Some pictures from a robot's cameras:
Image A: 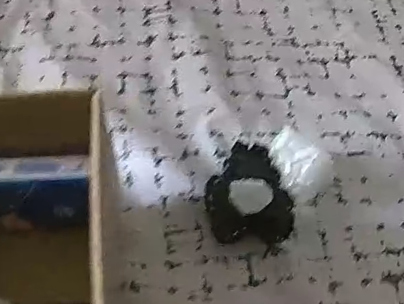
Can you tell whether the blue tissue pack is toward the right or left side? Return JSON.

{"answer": "left"}

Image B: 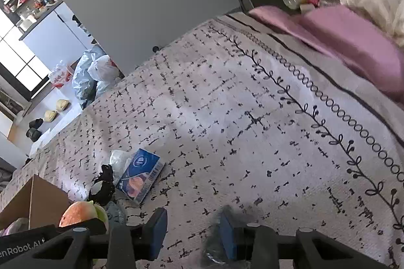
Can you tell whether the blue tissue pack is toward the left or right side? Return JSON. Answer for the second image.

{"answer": "left"}

